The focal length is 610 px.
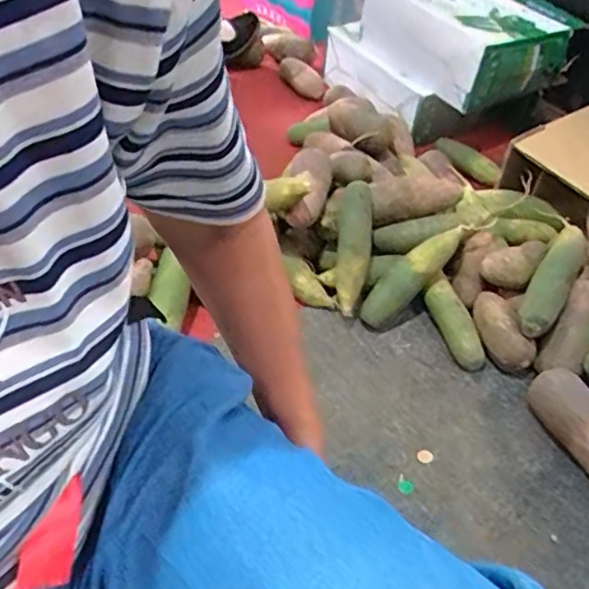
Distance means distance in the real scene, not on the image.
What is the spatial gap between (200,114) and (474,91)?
98.6 centimetres

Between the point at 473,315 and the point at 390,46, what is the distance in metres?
0.631

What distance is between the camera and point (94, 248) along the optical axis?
22.8cm

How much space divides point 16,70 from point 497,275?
84.2 cm

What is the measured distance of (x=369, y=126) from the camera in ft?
4.025

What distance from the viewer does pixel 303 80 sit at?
1.476 meters

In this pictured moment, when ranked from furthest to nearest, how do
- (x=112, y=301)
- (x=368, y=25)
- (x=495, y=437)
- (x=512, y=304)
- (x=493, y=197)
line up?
(x=368, y=25) > (x=493, y=197) > (x=512, y=304) > (x=495, y=437) > (x=112, y=301)

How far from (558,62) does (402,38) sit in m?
0.310

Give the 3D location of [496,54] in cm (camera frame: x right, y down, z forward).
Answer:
(38.2, -45.2, 114.0)

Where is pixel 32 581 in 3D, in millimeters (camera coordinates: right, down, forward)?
(-127, 139, 295)

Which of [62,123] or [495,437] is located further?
[495,437]

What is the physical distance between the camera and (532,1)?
1.183m

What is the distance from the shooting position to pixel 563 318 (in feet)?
2.947

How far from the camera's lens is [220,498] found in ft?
0.963

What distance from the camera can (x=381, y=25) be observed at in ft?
4.122

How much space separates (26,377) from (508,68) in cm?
116.5

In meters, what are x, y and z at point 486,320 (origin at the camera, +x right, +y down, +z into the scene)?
(0.291, 0.039, 0.907)

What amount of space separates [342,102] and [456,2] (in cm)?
29.2

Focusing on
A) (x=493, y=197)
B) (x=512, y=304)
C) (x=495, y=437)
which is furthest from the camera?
(x=493, y=197)

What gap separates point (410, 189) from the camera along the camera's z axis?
1.032 m

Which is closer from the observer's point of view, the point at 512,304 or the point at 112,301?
the point at 112,301

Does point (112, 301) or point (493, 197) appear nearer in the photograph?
point (112, 301)

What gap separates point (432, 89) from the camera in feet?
3.893
